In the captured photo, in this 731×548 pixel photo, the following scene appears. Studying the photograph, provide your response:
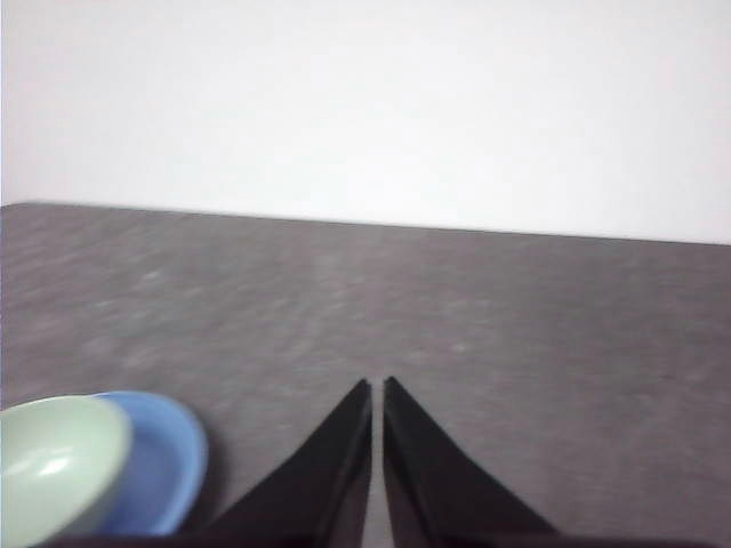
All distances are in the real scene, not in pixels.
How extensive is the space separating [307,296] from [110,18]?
19.65 inches

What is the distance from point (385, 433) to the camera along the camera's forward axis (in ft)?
0.35

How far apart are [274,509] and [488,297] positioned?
54.4 cm

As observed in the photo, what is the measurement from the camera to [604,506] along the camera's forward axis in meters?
0.36

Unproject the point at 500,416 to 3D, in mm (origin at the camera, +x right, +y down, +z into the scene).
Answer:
(106, 121, 434)

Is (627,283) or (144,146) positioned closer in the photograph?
(627,283)

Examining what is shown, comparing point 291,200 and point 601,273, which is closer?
point 601,273

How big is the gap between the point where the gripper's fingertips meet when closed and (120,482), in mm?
292

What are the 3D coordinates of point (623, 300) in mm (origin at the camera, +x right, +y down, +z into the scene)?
(277, 32, 577)

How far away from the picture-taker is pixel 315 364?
501mm

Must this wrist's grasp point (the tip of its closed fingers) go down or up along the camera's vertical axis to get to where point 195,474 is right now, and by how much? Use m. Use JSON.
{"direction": "down", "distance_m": 0.114}

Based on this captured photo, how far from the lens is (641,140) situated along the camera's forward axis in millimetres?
652

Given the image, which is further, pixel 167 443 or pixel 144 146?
pixel 144 146

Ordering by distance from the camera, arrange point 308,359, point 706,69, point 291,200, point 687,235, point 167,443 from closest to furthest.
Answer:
point 167,443 < point 308,359 < point 706,69 < point 687,235 < point 291,200

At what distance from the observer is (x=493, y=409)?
0.44 metres

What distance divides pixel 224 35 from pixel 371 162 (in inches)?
10.31

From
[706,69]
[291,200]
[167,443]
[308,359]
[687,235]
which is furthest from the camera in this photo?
[291,200]

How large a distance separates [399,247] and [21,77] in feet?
2.13

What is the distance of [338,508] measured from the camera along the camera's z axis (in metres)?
0.08

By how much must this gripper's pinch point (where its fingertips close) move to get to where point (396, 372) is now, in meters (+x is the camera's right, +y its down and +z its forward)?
(0.020, 0.065, 0.363)

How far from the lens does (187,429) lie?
1.340ft

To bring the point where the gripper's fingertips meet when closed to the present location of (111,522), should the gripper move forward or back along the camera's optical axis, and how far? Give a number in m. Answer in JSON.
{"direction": "forward", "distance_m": 0.234}

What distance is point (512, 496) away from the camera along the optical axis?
75mm

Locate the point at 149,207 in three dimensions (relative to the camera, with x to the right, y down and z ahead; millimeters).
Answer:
(-378, -109, 867)

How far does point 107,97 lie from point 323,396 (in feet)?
2.02

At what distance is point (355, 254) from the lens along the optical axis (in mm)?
700

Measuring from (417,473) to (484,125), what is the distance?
2.166 ft
